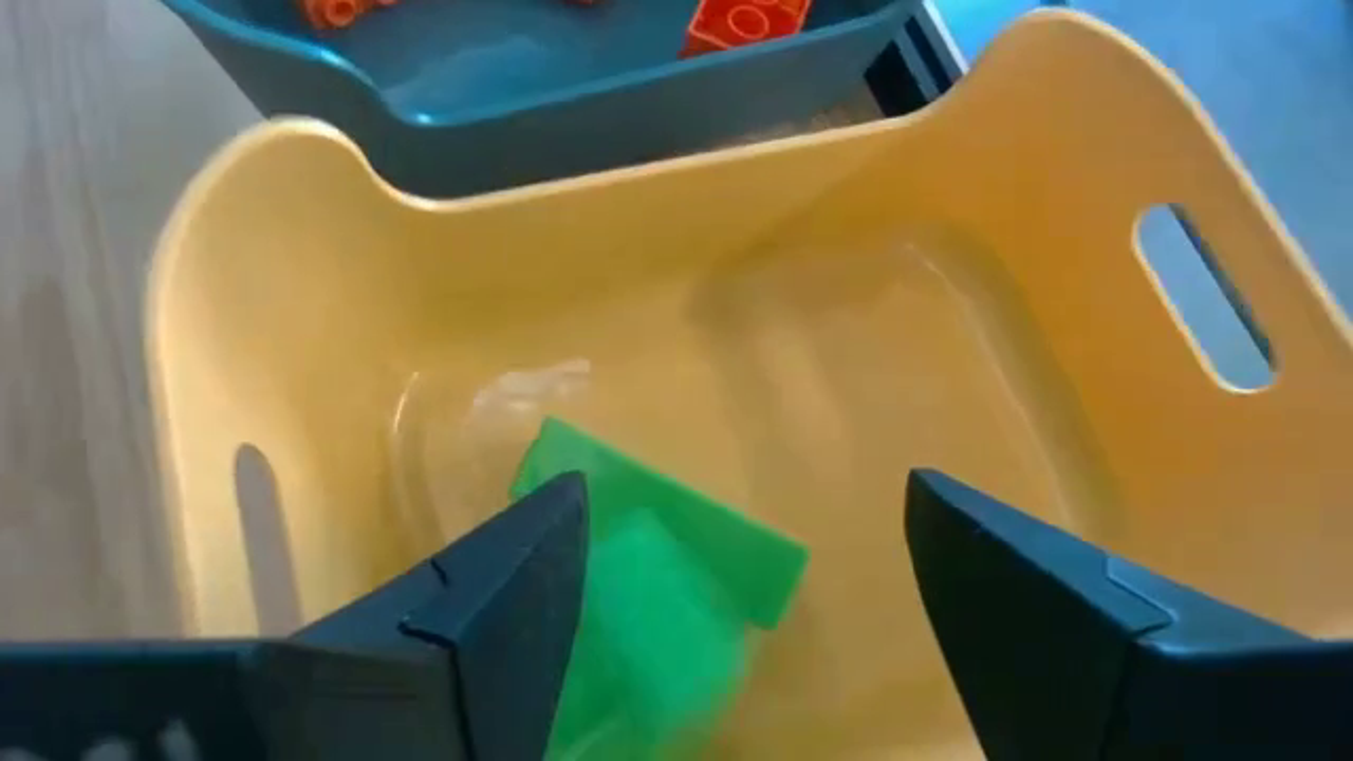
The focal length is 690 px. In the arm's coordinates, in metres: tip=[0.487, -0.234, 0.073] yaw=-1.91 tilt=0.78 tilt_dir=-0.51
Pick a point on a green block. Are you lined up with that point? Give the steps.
Green block: pixel (658, 571)
Going straight down, the gripper lands at: (706, 544)
Offset right in the image ≈ -0.009 m
Offset up in the image ≈ -0.006 m
Image right, in the arm's axes = (cos(yaw), sin(yaw)) = (cos(-1.91), sin(-1.91)) = (-0.333, -0.943)
Image up, in the arm's axes = (-sin(yaw), cos(yaw)) = (0.943, -0.333)
Move = offset right × image right + offset up × image up = -0.009 × (-0.333, -0.943) + (-0.006) × (0.943, -0.333) = (-0.003, 0.010) m
New position = tip + move = (0.487, -0.234) + (-0.003, 0.010) = (0.484, -0.224) m
Distance to move = √((-0.003)² + 0.010²) = 0.010 m
Lined up (within 0.02 m)? 0.010 < 0.02, so yes
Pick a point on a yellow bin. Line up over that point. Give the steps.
Yellow bin: pixel (1015, 318)
Going straight down, the gripper lands at: (706, 544)
Offset right in the image ≈ 0.097 m
Offset up in the image ≈ 0.073 m
Image right, in the arm's axes = (cos(yaw), sin(yaw)) = (cos(-1.91), sin(-1.91)) = (-0.333, -0.943)
Image up, in the arm's axes = (-sin(yaw), cos(yaw)) = (0.943, -0.333)
Move = offset right × image right + offset up × image up = 0.097 × (-0.333, -0.943) + 0.073 × (0.943, -0.333) = (0.037, -0.116) m
New position = tip + move = (0.487, -0.234) + (0.037, -0.116) = (0.524, -0.350) m
Distance to move = √(0.037² + (-0.116)²) = 0.122 m
Already lined up (within 0.02 m)? 0.122 ≥ 0.02, so no
